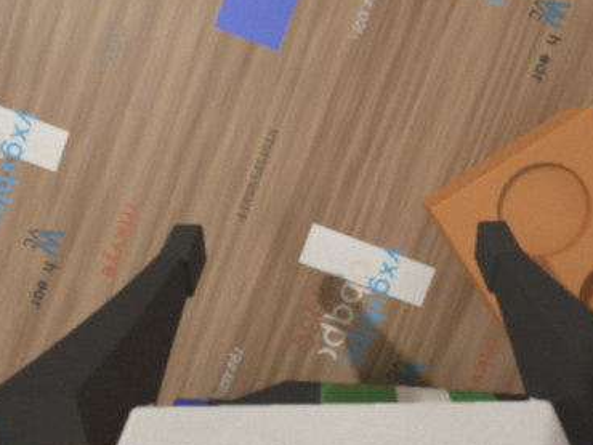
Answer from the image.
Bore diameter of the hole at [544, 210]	3.6cm
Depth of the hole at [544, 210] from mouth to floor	0.6cm
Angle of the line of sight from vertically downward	9 deg
